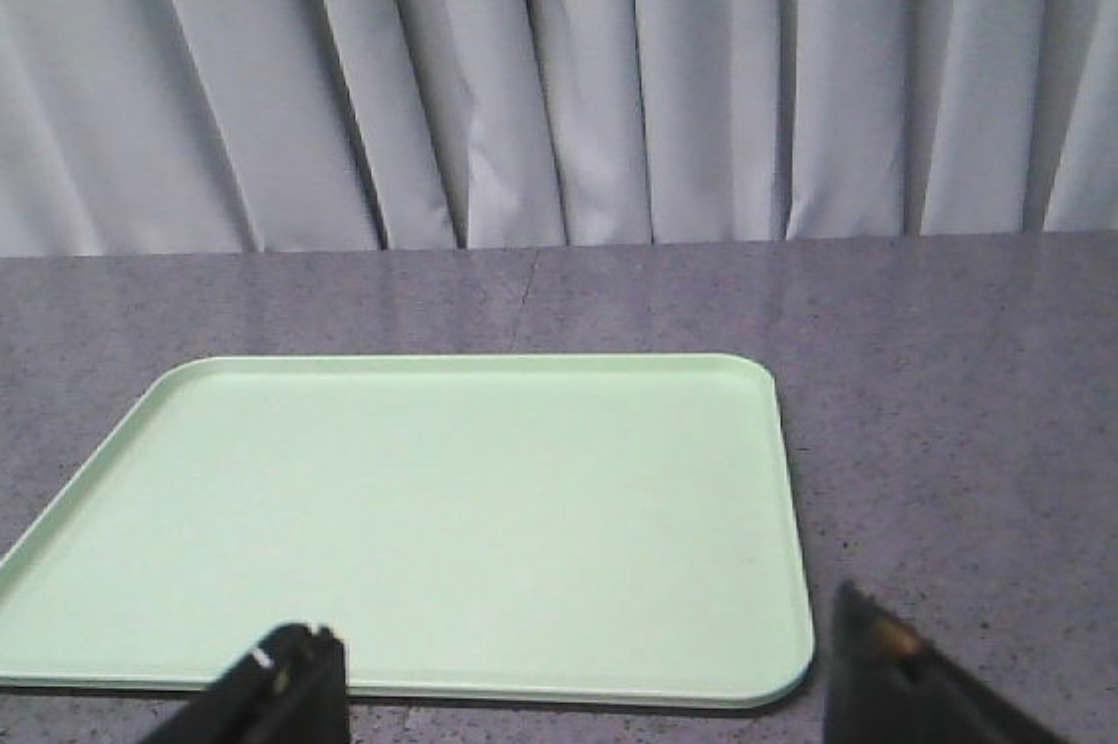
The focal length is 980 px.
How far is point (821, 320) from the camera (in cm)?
65.1
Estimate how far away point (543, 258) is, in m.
0.766
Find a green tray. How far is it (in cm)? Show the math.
Location: (511, 526)
Edge pixels: (28, 530), (795, 530)
Span in pixels = 795 − 28 = 767 px
Real span ≈ 37.8 cm
Depth = focal length × real span / span in pixels = 980 × 37.8 / 767 = 48.3 cm
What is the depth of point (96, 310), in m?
0.740
